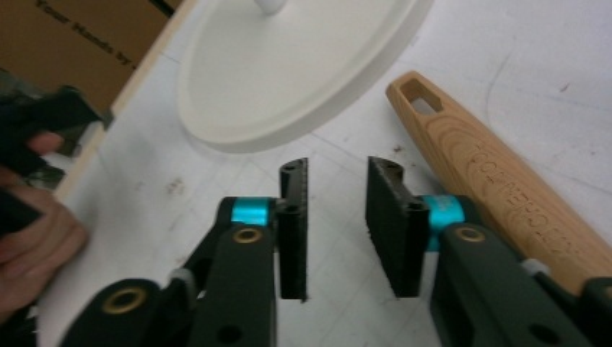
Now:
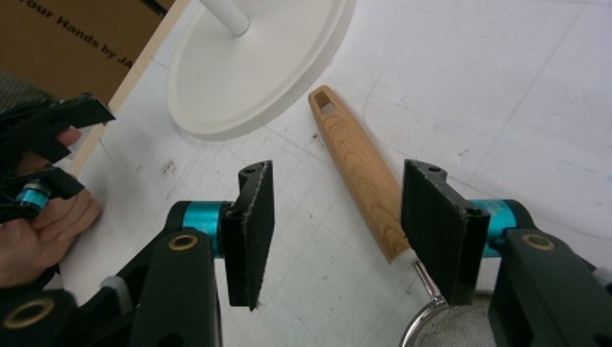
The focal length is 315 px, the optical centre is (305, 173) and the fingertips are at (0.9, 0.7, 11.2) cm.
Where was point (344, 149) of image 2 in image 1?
[477, 170]
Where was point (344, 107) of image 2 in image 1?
[455, 103]
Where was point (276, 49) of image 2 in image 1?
[328, 27]
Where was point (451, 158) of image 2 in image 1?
out of view
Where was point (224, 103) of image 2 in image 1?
[251, 102]
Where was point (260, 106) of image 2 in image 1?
[307, 104]
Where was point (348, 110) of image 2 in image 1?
[461, 108]
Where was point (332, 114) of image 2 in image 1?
[441, 114]
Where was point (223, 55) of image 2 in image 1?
[251, 39]
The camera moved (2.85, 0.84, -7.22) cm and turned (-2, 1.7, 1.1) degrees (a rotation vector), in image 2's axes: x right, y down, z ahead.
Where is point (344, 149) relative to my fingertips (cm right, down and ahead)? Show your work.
Same point in image 1: (477, 170)
Lens distortion: small
Without the rotation = (477, 170) rotated by (2, -1.7, -1.1) degrees = (465, 156)
Parallax in x = 465 - 344 = 121 px
Pixels from centre = 465 - 305 = 160 px
Depth = (focal length × move right - pixels from centre × move ahead) / parallax = (315 × 2.85 - 160 × (-7.22)) / 121 = (897.75 - (-1155.2)) / 121 = 2052.95 / 121 = 17.0 cm
Right of the camera = (x - centre x) × depth / focal length = (344 - 305) × 17.0 / 315 = 2.1 cm
Down from the camera = (y - centre y) × depth / focal length = (149 - 173) × 17.0 / 315 = -1.3 cm
From the fingertips = (right, down, depth) - fingertips = (2.1, -1.3, 17.0) - (0.9, 0.7, 11.2) = (1.2, -2.0, 5.8) cm
Would the fingertips close on that exact spot? no
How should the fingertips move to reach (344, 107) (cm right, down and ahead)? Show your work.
Same point in image 1: (455, 103)
Lens distortion: small
Without the rotation = (455, 103) rotated by (2, -1.7, -1.1) degrees = (443, 90)
Parallax in x = 443 - 344 = 99 px
Pixels from centre = 443 - 305 = 138 px
Depth = (focal length × move right - pixels from centre × move ahead) / parallax = (315 × 2.85 - 138 × (-7.22)) / 99 = (897.75 - (-996.36)) / 99 = 1894.11 / 99 = 19.1 cm
Right of the camera = (x - centre x) × depth / focal length = (344 - 305) × 19.1 / 315 = 2.4 cm
Down from the camera = (y - centre y) × depth / focal length = (107 - 173) × 19.1 / 315 = -4.0 cm
From the fingertips = (right, down, depth) - fingertips = (2.4, -4.0, 19.1) - (0.9, 0.7, 11.2) = (1.5, -4.7, 7.9) cm
Would the fingertips close on that exact spot? no
